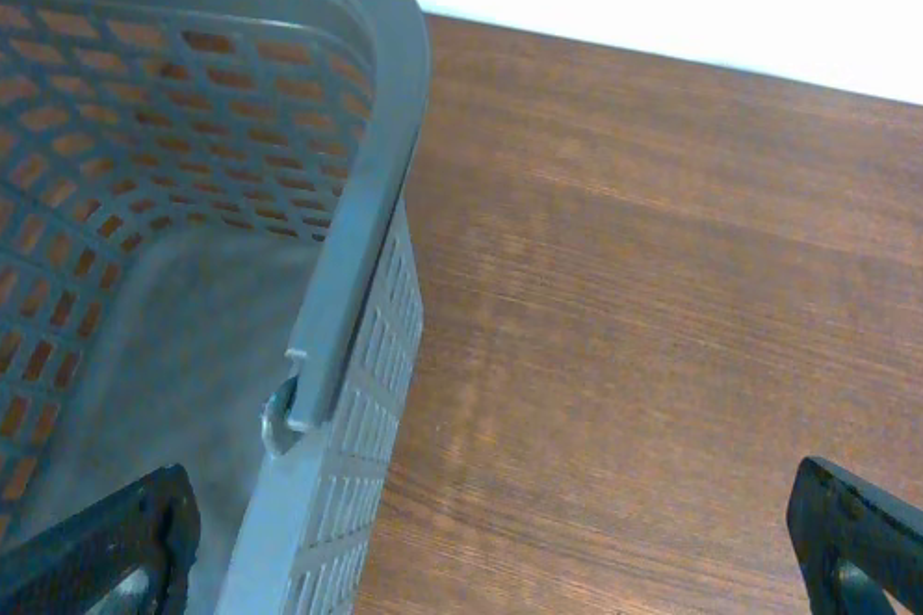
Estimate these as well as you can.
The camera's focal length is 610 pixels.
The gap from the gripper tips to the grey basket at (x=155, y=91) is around 31.4 centimetres.
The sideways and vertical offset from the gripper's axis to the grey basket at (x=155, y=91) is 18.1 centimetres to the left and 2.3 centimetres up.
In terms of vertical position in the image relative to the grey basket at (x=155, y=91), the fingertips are further down.
